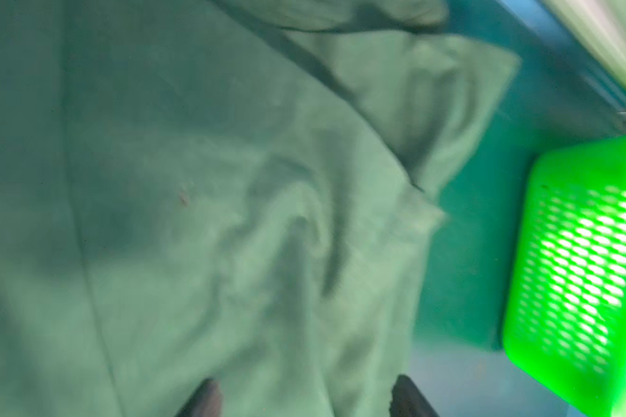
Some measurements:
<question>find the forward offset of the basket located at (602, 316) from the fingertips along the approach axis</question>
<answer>0.109 meters.</answer>
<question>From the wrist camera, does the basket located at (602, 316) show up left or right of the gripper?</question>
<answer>Right.</answer>
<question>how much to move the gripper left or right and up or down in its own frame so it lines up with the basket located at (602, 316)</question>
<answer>Right by 0.223 meters, down by 0.101 meters.</answer>
